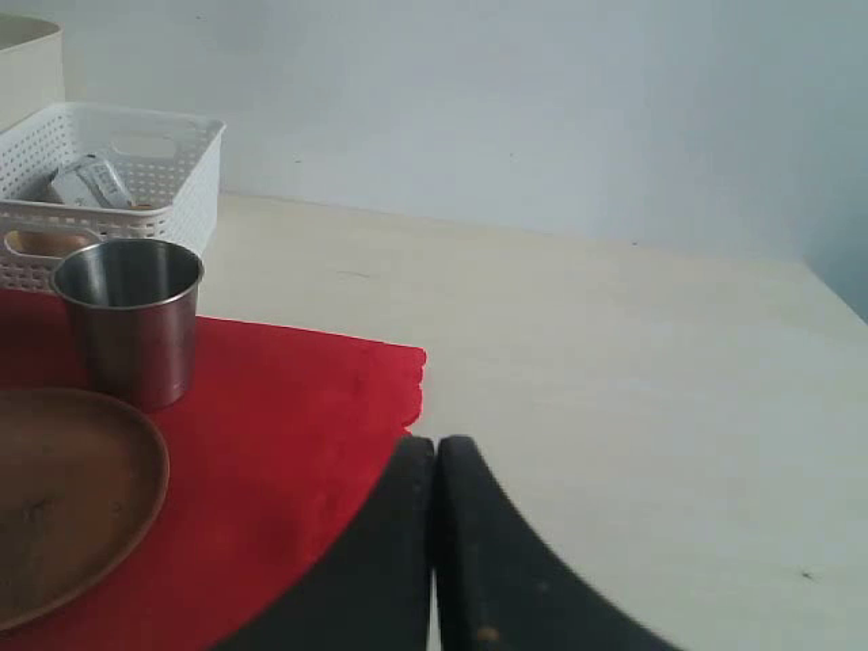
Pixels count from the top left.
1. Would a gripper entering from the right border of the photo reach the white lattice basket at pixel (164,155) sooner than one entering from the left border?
no
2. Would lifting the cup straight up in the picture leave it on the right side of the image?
no
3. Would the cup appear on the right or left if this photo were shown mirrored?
right
